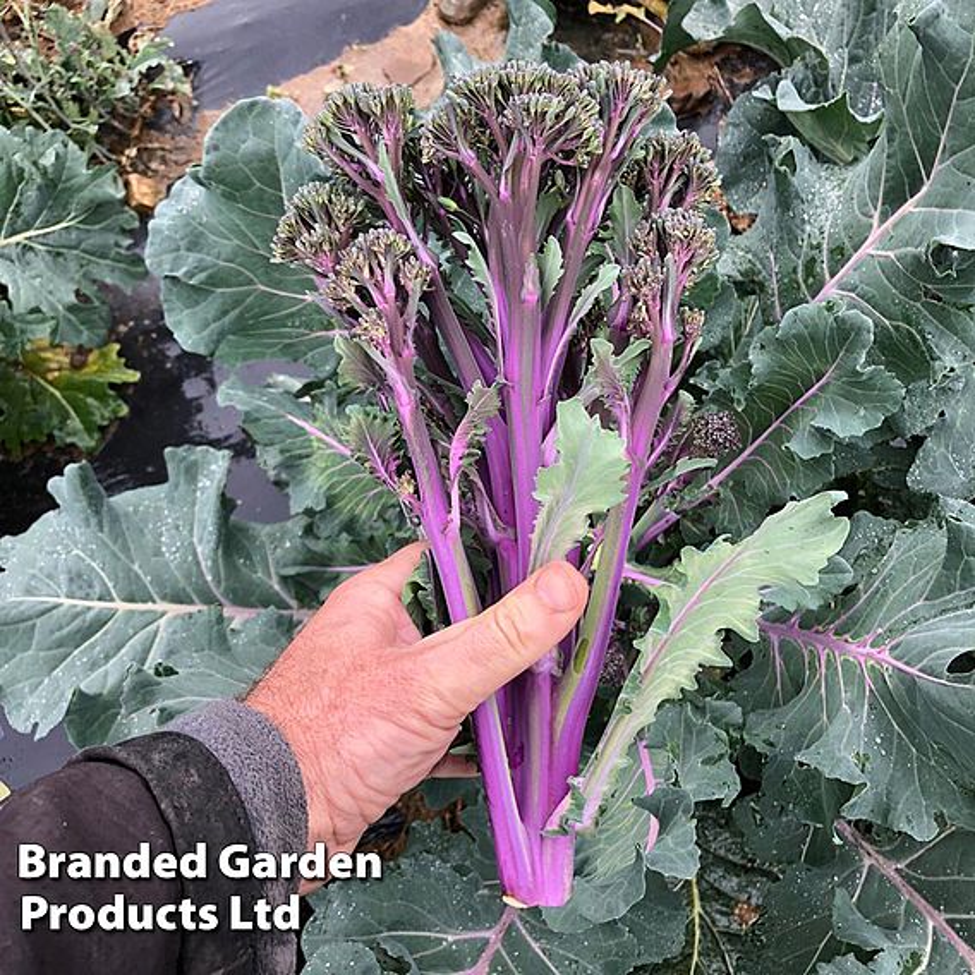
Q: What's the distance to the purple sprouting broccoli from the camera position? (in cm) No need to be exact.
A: 60 centimeters
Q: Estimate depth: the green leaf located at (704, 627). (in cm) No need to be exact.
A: 56 centimeters
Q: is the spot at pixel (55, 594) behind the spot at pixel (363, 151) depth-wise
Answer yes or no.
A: yes
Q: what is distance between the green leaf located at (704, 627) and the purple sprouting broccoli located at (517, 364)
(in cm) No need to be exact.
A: 12 centimeters
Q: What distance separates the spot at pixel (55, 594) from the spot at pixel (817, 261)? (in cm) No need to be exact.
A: 37 centimeters
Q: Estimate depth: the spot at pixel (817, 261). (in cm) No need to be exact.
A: 70 centimeters
